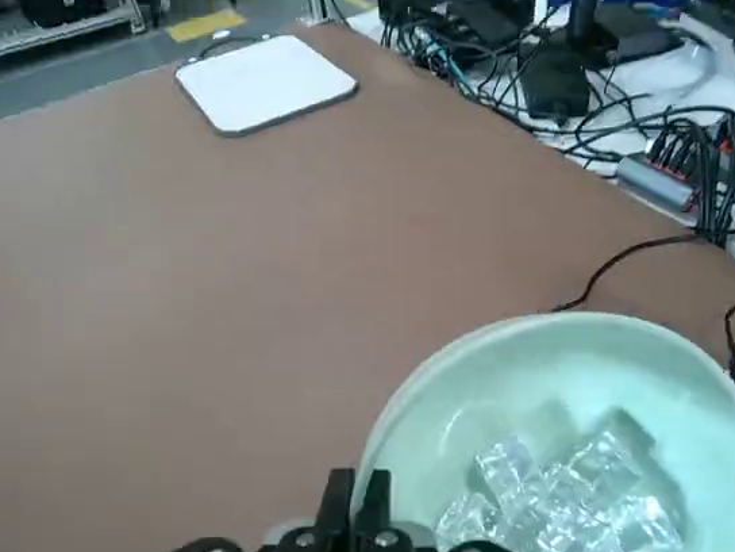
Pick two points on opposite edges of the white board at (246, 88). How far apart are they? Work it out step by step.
Real span ≈ 24.0 cm
Edges: (196, 104), (330, 63)
Span in the image = √((330 − 196)² + (104 − 63)²) = 140 px
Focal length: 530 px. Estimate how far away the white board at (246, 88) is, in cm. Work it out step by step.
Depth = focal length × real span ÷ span in the image = 530 × 24.0 ÷ 140 = 90.9 cm
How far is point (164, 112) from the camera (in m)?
0.859
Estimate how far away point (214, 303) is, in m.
0.549
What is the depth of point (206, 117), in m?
0.833
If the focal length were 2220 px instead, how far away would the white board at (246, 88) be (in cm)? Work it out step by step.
Depth = focal length × real span ÷ span in the image = 2220 × 24.0 ÷ 140 = 380.6 cm
